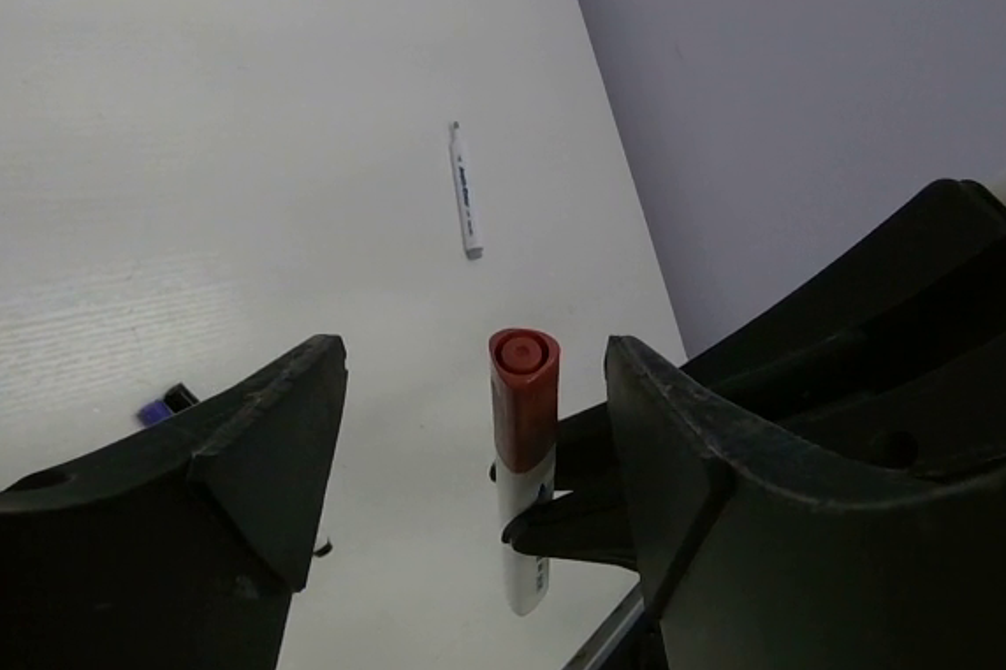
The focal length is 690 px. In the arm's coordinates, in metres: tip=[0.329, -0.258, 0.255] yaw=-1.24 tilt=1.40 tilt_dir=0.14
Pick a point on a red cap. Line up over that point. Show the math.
Red cap: at (524, 389)
Going straight down, the gripper lands at: (80, 464)
Error right in the picture ≈ -0.014 m, after correcting for the viewing angle (in raw pixels, the point is right of the landing spot)
Error up in the picture ≈ -0.017 m, after correcting for the viewing angle (in raw pixels, the point is above the landing spot)
Picture right, in the arm's axes = (cos(yaw), sin(yaw)) = (cos(-1.24), sin(-1.24)) = (0.325, -0.946)
Picture up, in the arm's axes = (-sin(yaw), cos(yaw)) = (0.946, 0.325)
Move = error right * picture right + error up * picture up = -0.014 * (0.325, -0.946) + (-0.017) * (0.946, 0.325) = (-0.021, 0.008) m
Target = tip + move = (0.329, -0.258) + (-0.021, 0.008) = (0.308, -0.250) m
Distance to move = sqrt((-0.021)^2 + 0.008^2) = 0.022 m
Lined up to begin with (within 0.02 m)? 0.022 >= 0.02, so no
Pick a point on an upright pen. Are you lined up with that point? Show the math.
Upright pen: at (526, 579)
Going straight down, the gripper lands at: (80, 464)
Error right in the picture ≈ 0.042 m
Error up in the picture ≈ -0.047 m
Picture right, in the arm's axes = (cos(yaw), sin(yaw)) = (cos(-1.24), sin(-1.24)) = (0.325, -0.946)
Picture up, in the arm's axes = (-sin(yaw), cos(yaw)) = (0.946, 0.325)
Move = error right * picture right + error up * picture up = 0.042 * (0.325, -0.946) + (-0.047) * (0.946, 0.325) = (-0.031, -0.055) m
Target = tip + move = (0.329, -0.258) + (-0.031, -0.055) = (0.298, -0.313) m
Distance to move = sqrt((-0.031)^2 + (-0.055)^2) = 0.063 m
Lined up (within 0.02 m)? 0.063 >= 0.02, so no
